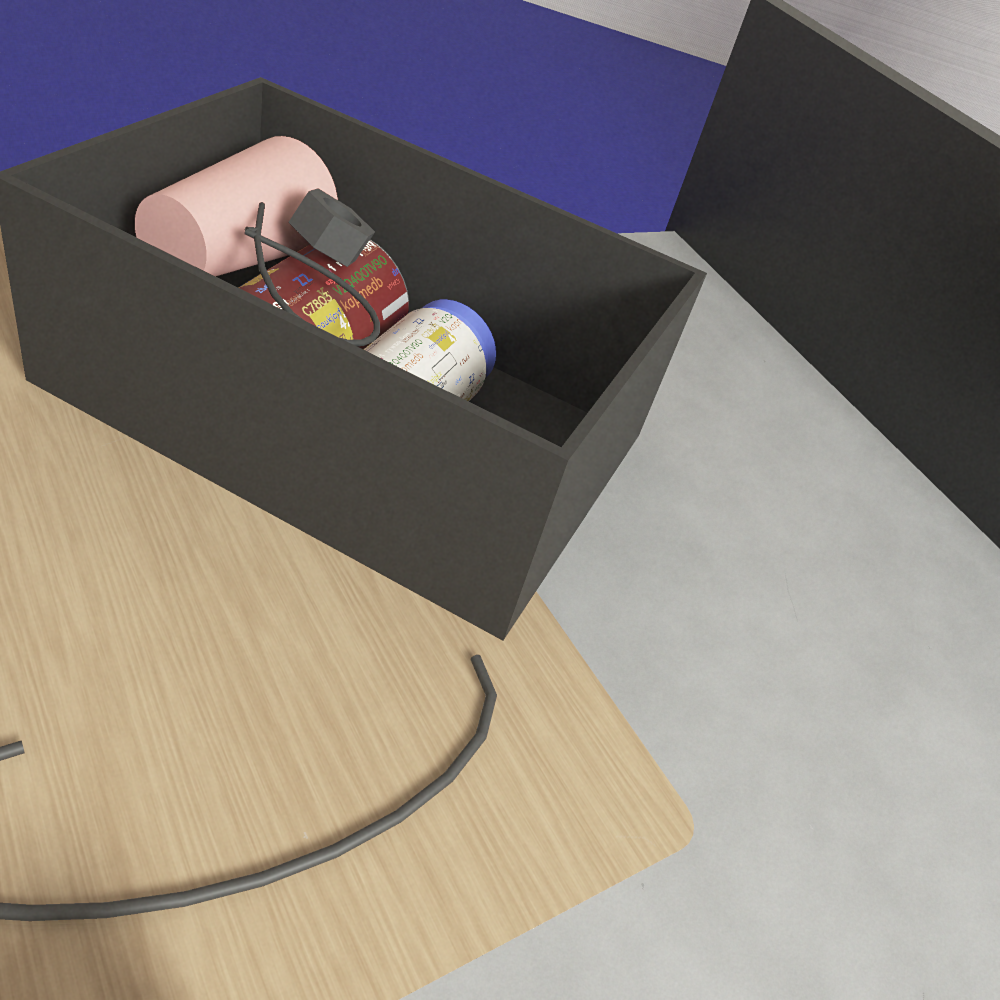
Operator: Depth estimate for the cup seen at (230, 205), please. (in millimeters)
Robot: The cup seen at (230, 205) sits about 490 millimetres away.
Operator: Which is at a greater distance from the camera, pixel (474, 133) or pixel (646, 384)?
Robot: Pixel (474, 133) lies farther out.
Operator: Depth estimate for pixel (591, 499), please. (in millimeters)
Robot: It's roughly 516 millimetres from the lens.
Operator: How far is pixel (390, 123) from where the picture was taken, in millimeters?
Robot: Depth: 2476 millimetres.
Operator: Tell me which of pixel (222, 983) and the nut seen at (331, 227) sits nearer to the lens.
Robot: The closer one is pixel (222, 983).
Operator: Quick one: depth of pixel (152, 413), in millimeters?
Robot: It's 475 millimetres away.
